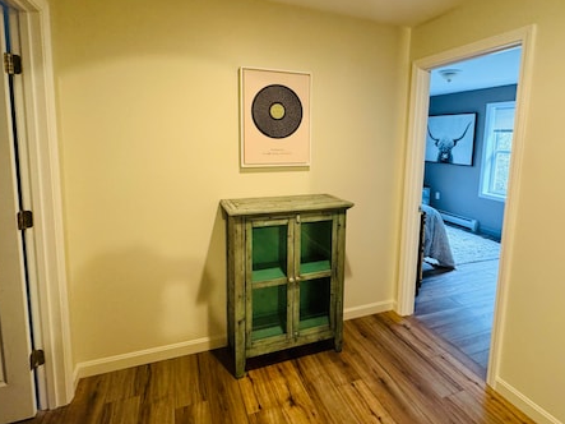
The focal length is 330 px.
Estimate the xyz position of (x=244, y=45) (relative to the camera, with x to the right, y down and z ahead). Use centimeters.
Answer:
(-23, -105, 198)

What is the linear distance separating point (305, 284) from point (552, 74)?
6.00 feet

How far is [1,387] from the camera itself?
1.80 metres

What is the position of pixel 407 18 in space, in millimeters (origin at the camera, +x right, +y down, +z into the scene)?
(885, -1367, 2121)

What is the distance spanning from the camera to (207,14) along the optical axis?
1887 millimetres

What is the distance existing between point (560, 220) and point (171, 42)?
2.25 m

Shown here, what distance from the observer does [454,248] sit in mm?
4330

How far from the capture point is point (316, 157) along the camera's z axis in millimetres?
2293

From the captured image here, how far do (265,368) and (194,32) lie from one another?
2077mm

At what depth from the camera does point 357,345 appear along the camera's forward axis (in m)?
2.37

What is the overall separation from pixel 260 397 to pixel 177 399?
0.45 meters

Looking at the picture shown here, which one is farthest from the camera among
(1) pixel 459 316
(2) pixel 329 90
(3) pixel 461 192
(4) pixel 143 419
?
(3) pixel 461 192

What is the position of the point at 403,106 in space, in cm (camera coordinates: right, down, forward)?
(95, -83, 242)

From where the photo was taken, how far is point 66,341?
6.34 feet

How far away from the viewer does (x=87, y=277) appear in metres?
2.02

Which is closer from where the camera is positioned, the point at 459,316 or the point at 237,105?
the point at 237,105

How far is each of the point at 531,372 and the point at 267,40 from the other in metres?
2.41

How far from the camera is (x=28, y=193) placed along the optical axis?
1636 mm

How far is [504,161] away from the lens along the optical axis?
186 inches

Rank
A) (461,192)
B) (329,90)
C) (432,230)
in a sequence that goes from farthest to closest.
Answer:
(461,192)
(432,230)
(329,90)

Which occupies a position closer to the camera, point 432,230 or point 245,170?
point 245,170

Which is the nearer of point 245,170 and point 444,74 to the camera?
point 245,170

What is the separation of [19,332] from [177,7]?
1854mm
